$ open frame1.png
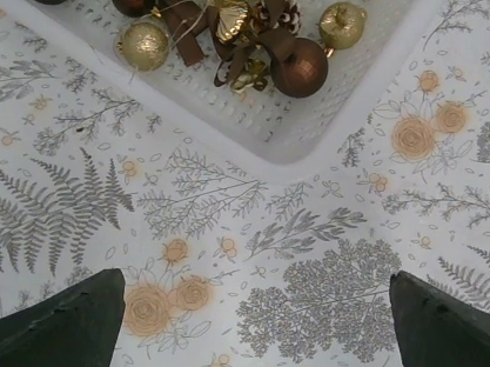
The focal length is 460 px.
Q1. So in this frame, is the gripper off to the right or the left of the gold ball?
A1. right

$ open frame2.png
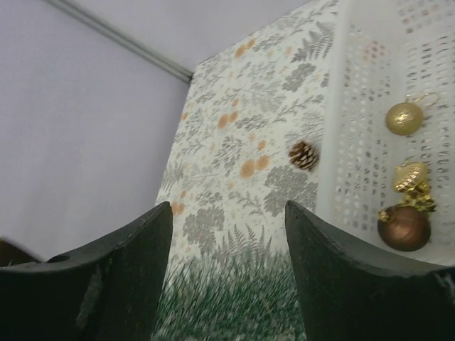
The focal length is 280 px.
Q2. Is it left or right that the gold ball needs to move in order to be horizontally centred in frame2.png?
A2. left

